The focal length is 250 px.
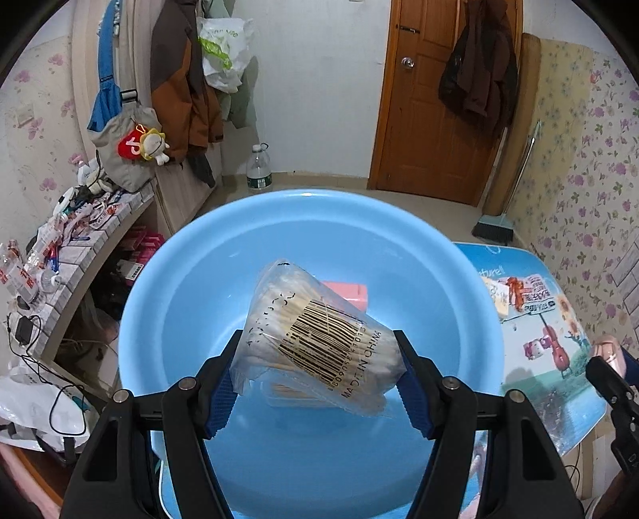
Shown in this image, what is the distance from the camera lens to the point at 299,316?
0.323 feet

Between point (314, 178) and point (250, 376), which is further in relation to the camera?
point (314, 178)

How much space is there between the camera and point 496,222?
1231 millimetres

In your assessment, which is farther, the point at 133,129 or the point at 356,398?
the point at 133,129

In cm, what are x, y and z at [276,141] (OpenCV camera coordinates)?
(-27.2, -81.6, 138.5)

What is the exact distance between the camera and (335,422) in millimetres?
165

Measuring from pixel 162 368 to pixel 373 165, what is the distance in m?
1.608

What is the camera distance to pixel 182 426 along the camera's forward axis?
0.170ft

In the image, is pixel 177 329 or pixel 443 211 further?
pixel 443 211

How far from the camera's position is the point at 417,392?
0.075 meters

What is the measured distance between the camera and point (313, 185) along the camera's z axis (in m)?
1.590

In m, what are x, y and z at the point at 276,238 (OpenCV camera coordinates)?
(-0.042, -0.032, 0.241)

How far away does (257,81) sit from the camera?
42.68 inches

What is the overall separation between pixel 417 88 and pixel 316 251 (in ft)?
4.750

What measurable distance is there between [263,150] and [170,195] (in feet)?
2.142

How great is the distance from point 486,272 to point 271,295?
34.1 centimetres

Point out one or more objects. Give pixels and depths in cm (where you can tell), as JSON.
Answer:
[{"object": "cluttered shelf", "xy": [60, 254]}, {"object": "pink box", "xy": [348, 294]}, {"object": "light blue basin", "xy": [167, 320], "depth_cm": 15.5}]

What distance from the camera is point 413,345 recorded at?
8.07 inches
